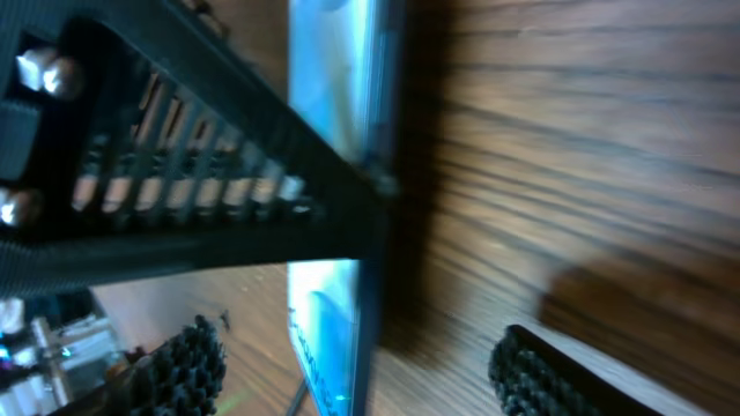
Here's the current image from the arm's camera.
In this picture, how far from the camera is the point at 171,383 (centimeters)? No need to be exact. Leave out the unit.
7
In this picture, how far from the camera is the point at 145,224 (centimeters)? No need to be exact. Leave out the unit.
7
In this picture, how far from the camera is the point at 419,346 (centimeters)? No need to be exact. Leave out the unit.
14
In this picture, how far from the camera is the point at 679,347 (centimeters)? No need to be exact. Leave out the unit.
8
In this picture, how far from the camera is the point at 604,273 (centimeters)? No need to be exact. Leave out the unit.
9
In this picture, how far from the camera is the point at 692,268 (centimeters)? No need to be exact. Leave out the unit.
8
